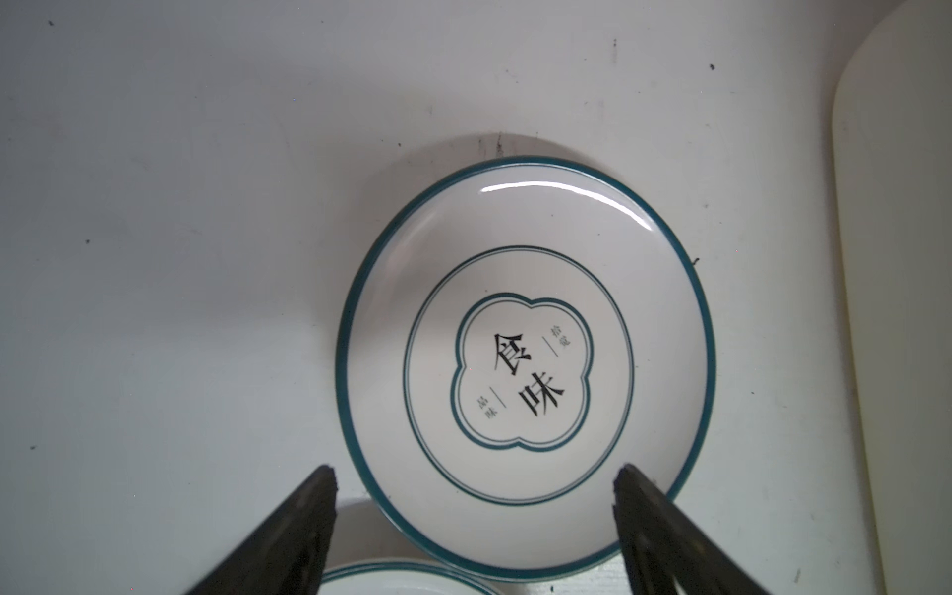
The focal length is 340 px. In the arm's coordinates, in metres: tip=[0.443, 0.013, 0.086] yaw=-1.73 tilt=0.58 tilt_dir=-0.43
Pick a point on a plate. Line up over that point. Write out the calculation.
Plate: pixel (527, 337)
Going straight down, the gripper lands at: (445, 415)
Offset right in the picture ≈ 0.041 m
Offset up in the picture ≈ 0.035 m
Picture right, in the arm's axes = (cos(yaw), sin(yaw)) = (cos(-1.73), sin(-1.73)) = (-0.159, -0.987)
Picture up, in the arm's axes = (-sin(yaw), cos(yaw)) = (0.987, -0.159)
Move = offset right * picture right + offset up * picture up = 0.041 * (-0.159, -0.987) + 0.035 * (0.987, -0.159) = (0.028, -0.046) m
New position = tip + move = (0.443, 0.013) + (0.028, -0.046) = (0.471, -0.033) m
Length of the move = sqrt(0.028^2 + (-0.046)^2) = 0.054 m
Lined up before the move (within 0.02 m)? 0.054 >= 0.02, so no
